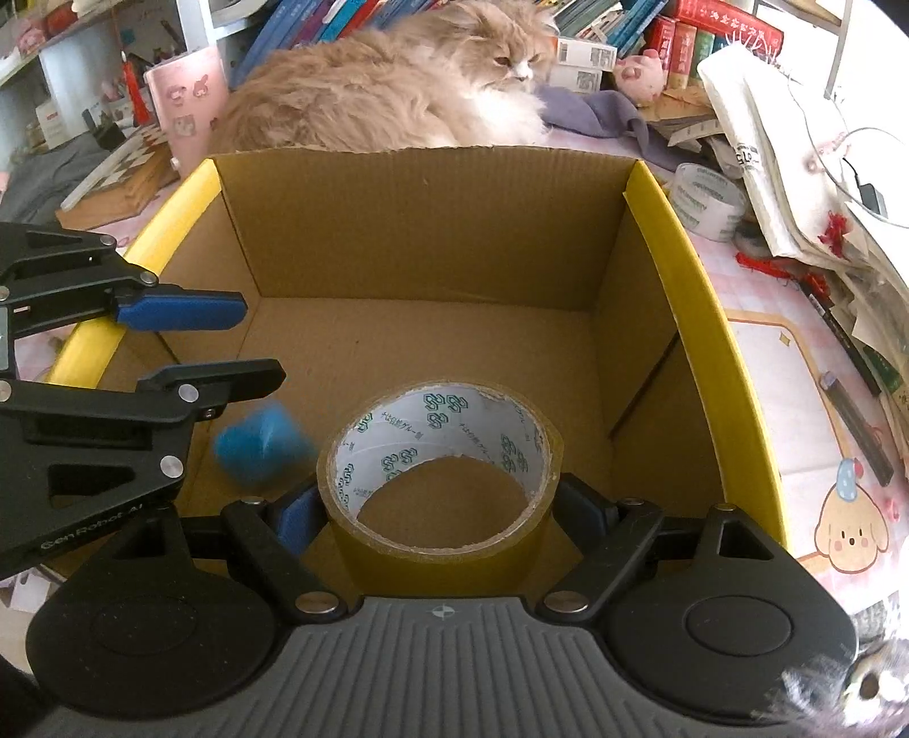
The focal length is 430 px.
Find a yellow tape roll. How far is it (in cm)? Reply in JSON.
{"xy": [427, 421], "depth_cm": 16.1}
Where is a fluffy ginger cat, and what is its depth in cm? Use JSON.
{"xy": [453, 75], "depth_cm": 31.0}
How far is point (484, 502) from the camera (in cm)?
20.9
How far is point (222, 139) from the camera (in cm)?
29.6
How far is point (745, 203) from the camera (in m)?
0.32
